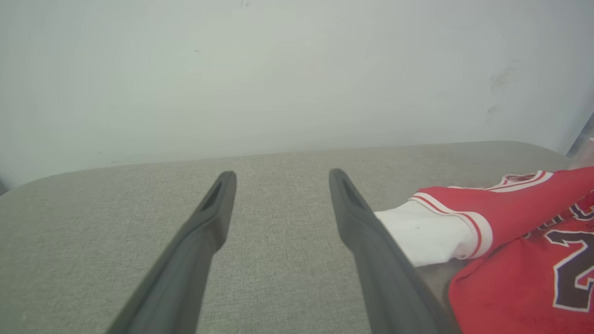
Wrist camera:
Estimate how far from the lens the spot at column 154, row 68 is.
The camera is 47.5 centimeters from the spot at column 154, row 68.
Find the distance between the spot at column 543, row 67 and the camera.
It's 67.8 centimeters away.
How far from the camera would you say the spot at column 221, row 258 is?
The spot at column 221, row 258 sits about 22.6 centimeters away.
Which is nearer in depth, the spot at column 293, row 256 or the spot at column 537, row 166?
The nearer one is the spot at column 293, row 256.
Find the distance between the spot at column 246, row 265 and the camera.
Estimated at 22.1 centimeters.
From this vantage point, how far off is the spot at column 524, row 219?
Roughly 22.0 centimeters.
How far do you reckon the spot at column 246, row 265 is from the spot at column 221, row 258?
~2.5 centimeters
